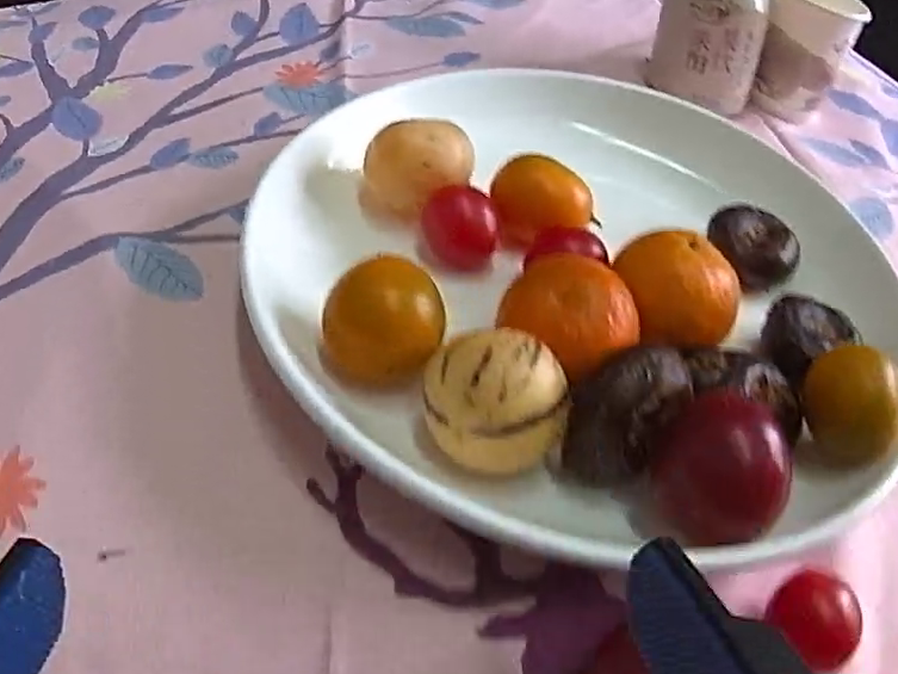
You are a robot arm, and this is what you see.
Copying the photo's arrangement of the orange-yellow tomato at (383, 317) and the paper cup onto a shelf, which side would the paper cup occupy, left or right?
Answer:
Right.
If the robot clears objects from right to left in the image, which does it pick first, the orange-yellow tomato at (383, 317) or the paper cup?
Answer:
The paper cup.
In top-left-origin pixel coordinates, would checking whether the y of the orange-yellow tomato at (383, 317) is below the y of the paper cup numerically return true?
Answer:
No.
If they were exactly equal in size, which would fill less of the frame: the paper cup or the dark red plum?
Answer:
The paper cup.
